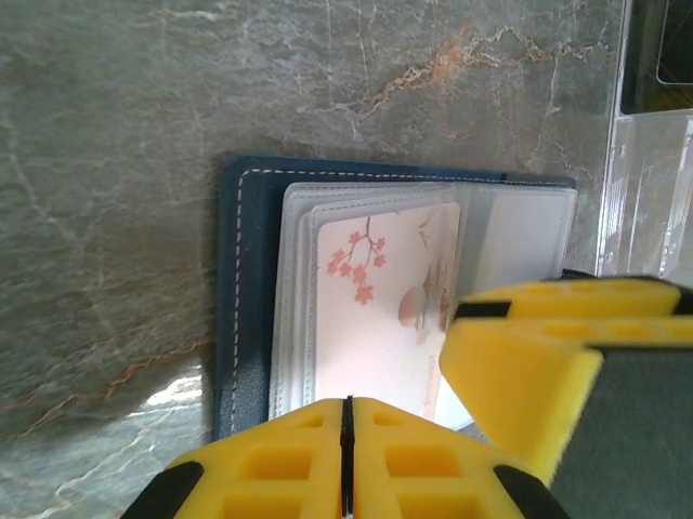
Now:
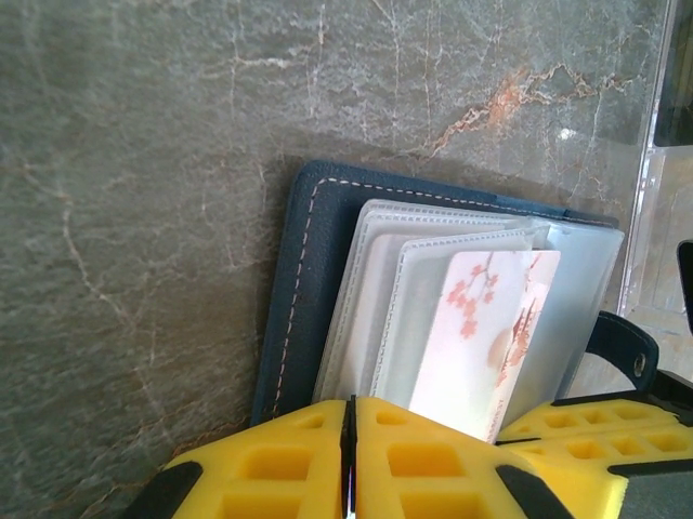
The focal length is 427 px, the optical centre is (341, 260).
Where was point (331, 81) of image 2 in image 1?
[262, 35]
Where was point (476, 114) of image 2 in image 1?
[418, 72]
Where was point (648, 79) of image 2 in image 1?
[610, 47]
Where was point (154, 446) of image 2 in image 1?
[107, 362]
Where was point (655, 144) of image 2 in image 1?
[622, 112]
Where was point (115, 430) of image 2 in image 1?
[69, 343]
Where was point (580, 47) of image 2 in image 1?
[529, 11]
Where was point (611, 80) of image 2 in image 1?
[567, 46]
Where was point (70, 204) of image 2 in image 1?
[17, 135]
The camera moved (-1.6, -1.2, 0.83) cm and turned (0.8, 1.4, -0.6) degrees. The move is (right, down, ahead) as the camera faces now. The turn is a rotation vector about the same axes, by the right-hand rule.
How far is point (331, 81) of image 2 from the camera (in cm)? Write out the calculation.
Match in image 1: (262, 35)
Lens distortion: small
Without the rotation = (262, 35) rotated by (-0.8, -1.4, 0.6) degrees = (254, 41)
Disparity in x = 254 - 331 = -77 px
Pixels from centre = 254 - 341 = -87 px
Depth = (focal length * move right - pixels from centre * move ahead) / disparity = (427 * (-1.6) - (-87) * 0.83) / (-77) = (-683.2 - (-72.21)) / (-77) = -610.99 / (-77) = 7.9 cm
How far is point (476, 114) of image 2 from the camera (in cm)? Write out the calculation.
Match in image 1: (418, 72)
Lens distortion: small
Without the rotation = (418, 72) rotated by (-0.8, -1.4, 0.6) degrees = (409, 81)
Disparity in x = 409 - 476 = -67 px
Pixels from centre = 409 - 341 = 68 px
Depth = (focal length * move right - pixels from centre * move ahead) / disparity = (427 * (-1.6) - 68 * 0.83) / (-67) = (-683.2 - 56.44) / (-67) = -739.64 / (-67) = 11.0 cm
